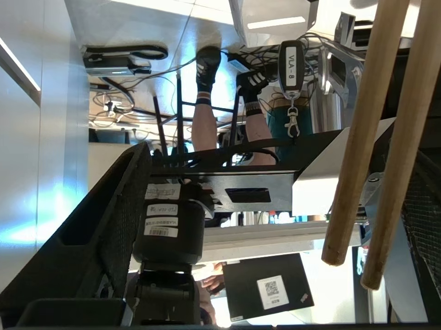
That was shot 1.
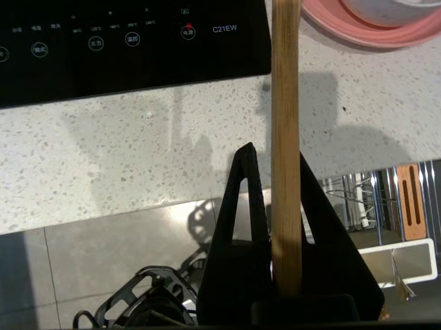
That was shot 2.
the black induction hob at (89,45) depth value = 10.5 inches
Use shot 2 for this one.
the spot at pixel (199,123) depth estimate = 10.6 inches
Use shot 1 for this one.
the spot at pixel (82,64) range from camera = 52.8 inches
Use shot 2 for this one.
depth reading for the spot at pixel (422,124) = 10.2 inches
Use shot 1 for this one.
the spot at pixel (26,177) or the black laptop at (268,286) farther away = the black laptop at (268,286)
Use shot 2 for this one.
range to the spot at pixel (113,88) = 10.5 inches
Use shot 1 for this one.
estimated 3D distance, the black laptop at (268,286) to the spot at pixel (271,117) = 36.5 inches
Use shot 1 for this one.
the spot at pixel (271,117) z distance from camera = 64.4 inches
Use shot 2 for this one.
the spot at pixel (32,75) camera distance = 10.6 inches
